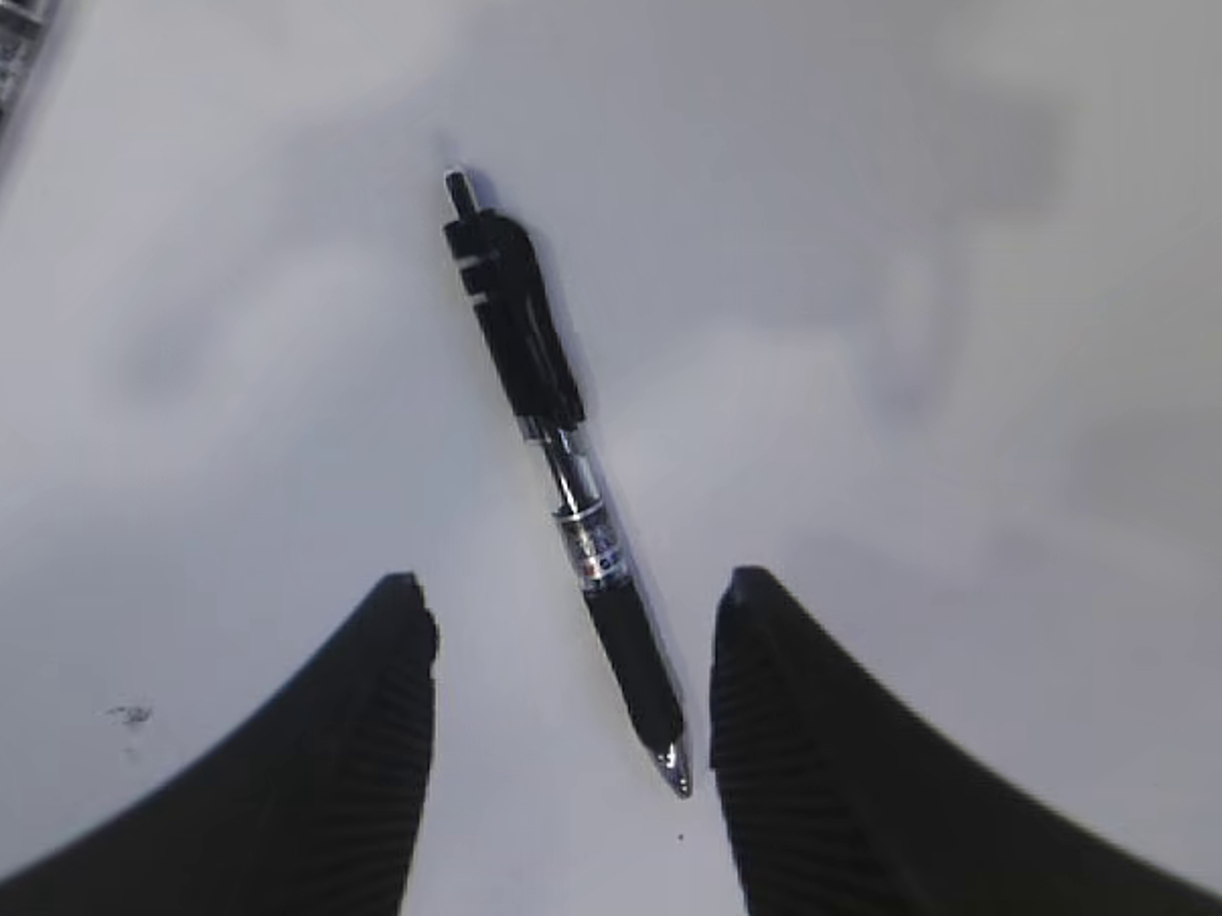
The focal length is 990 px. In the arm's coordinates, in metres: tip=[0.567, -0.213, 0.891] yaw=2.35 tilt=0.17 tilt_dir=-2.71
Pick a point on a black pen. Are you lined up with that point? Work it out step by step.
Black pen: pixel (489, 246)
Where the gripper would land: (534, 399)
Offset right in the image ≈ -0.009 m
Offset up in the image ≈ 0.031 m
Image right, in the arm's axes = (cos(yaw), sin(yaw)) = (cos(2.35), sin(2.35)) = (-0.703, 0.711)
Image up, in the arm's axes = (-sin(yaw), cos(yaw)) = (-0.711, -0.703)
Move = offset right × image right + offset up × image up = -0.009 × (-0.703, 0.711) + 0.031 × (-0.711, -0.703) = (-0.016, -0.028) m
Target = tip + move = (0.567, -0.213) + (-0.016, -0.028) = (0.551, -0.241) m
Distance to move = √((-0.016)² + (-0.028)²) = 0.032 m
Lined up (within 0.02 m)? 0.032 ≥ 0.02, so no
